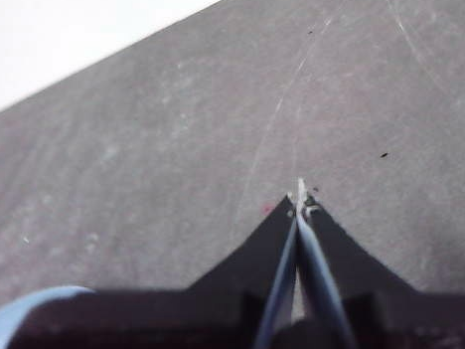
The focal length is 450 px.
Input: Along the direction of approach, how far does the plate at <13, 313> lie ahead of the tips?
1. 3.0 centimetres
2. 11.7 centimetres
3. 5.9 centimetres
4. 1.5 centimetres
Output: 2
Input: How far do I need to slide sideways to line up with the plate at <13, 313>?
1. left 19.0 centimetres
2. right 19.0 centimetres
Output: 1
